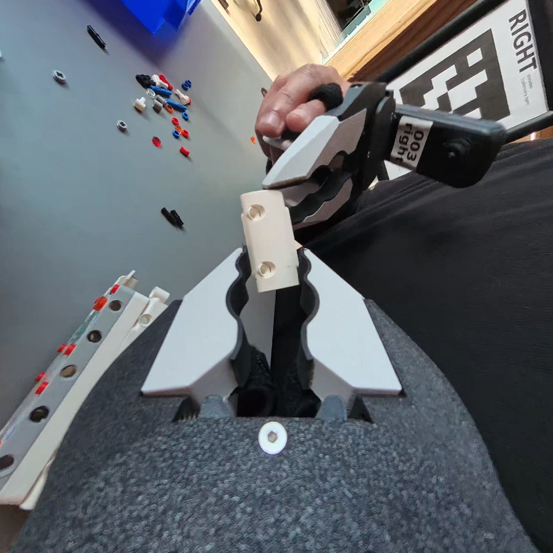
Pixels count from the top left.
Could you estimate how much farther the white curved Lego panel located at (x=269, y=239) is from the camera than the point at (x=354, y=318)?
That's about 46 mm.
What's the range from the camera to the blue bin located at (x=155, y=15)?
About 260 mm from the camera.
The point at (x=310, y=353) is how far from the camera?
Approximately 72 mm.
Where along the depth axis is the point at (x=138, y=248), counting from the camera?
195 mm or so.
Estimate how far from the lens the grey table located at (x=75, y=179) is.
Its depth is about 174 mm.
